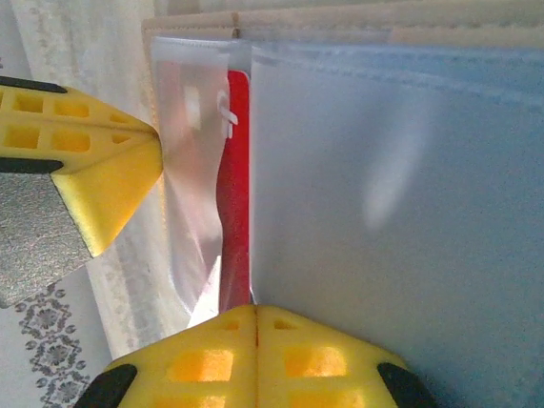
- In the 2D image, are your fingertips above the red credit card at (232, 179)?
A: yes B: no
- B
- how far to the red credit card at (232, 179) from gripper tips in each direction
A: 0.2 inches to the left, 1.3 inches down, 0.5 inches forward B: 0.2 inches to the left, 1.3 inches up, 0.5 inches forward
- B
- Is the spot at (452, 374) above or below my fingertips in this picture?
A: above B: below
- B
